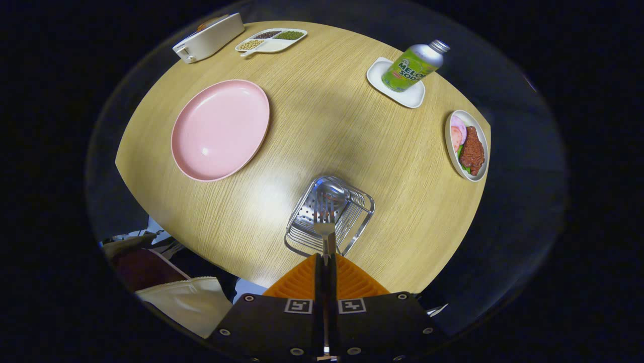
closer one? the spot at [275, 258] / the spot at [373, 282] spot at [373, 282]
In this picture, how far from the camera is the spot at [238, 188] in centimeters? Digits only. 24.1
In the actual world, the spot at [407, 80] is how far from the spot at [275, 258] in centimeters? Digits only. 43.5
